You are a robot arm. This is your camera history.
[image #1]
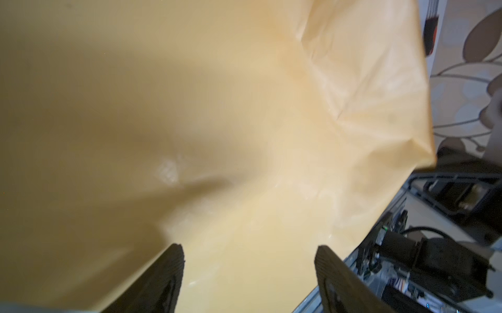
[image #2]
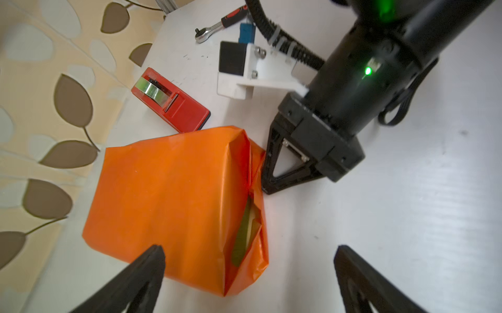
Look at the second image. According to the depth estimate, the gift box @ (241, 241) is 17.0 centimetres from the camera.
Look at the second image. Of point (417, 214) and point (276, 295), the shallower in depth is point (417, 214).
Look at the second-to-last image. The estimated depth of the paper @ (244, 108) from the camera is 11.7 centimetres.
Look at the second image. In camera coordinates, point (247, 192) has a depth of 19.1 centimetres.
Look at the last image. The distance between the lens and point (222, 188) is 15.4 centimetres.
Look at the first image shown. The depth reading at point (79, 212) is 7.8 centimetres.
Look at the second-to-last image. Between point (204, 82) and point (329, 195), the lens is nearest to point (204, 82).
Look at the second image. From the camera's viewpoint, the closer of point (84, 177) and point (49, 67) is point (49, 67).
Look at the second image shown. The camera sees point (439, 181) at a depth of 15.2 centimetres.
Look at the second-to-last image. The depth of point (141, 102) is 8.4 centimetres.
